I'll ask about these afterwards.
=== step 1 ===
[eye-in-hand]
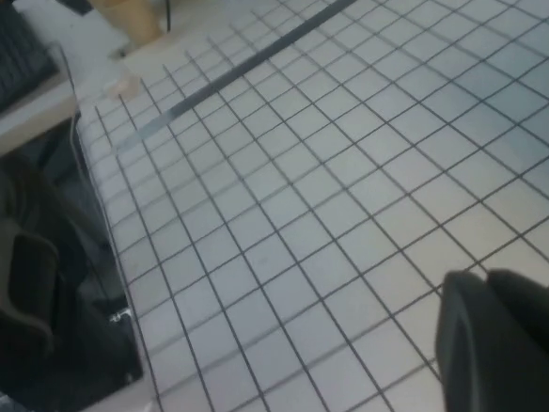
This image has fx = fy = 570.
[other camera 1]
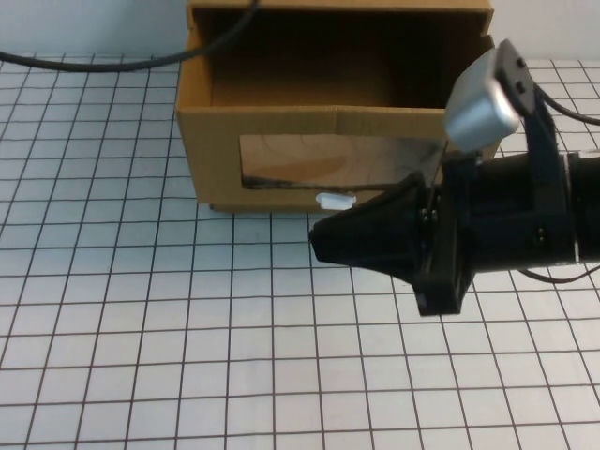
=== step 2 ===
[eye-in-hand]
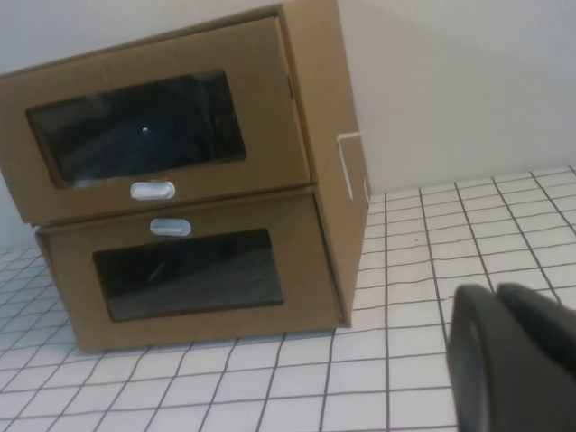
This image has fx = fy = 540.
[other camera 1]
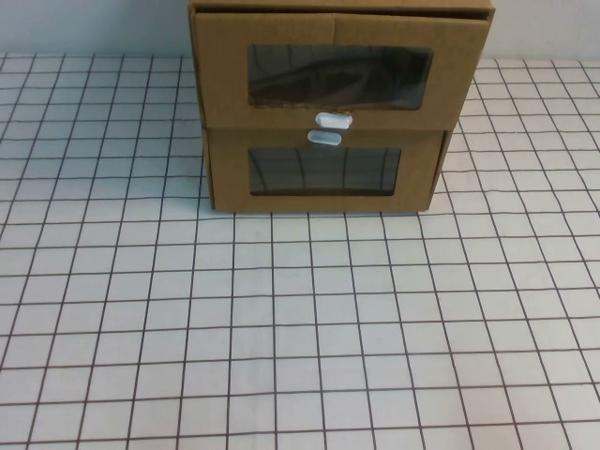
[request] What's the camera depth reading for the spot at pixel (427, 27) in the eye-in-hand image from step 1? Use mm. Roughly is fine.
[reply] Depth: 669 mm.
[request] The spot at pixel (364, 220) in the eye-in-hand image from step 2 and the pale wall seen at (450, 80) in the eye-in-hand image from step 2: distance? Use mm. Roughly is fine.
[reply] Best guess: 219 mm.
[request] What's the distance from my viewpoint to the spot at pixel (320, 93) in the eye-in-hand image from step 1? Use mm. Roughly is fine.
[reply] Close to 655 mm.
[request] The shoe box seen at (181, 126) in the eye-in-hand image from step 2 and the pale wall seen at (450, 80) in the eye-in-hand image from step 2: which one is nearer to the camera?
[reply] The shoe box is closest.
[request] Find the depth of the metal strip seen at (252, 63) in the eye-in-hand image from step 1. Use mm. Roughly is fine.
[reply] Depth: 742 mm.
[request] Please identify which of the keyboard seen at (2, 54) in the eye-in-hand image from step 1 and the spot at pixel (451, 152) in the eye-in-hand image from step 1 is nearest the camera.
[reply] It looks like the spot at pixel (451, 152) in the eye-in-hand image from step 1 is nearer.
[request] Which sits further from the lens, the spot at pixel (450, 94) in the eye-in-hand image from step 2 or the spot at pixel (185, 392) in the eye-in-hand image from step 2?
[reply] The spot at pixel (450, 94) in the eye-in-hand image from step 2 is deeper.
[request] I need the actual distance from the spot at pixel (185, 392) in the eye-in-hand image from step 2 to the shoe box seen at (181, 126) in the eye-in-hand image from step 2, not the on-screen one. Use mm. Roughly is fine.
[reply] 228 mm or so.
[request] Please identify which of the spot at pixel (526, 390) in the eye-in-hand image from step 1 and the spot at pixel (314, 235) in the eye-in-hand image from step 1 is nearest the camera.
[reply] Going with the spot at pixel (526, 390) in the eye-in-hand image from step 1.
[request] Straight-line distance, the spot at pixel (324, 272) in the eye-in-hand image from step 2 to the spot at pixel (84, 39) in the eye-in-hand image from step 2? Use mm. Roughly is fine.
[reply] About 505 mm.
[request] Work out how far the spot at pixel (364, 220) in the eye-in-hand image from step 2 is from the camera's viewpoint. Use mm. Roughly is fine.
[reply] About 711 mm from the camera.
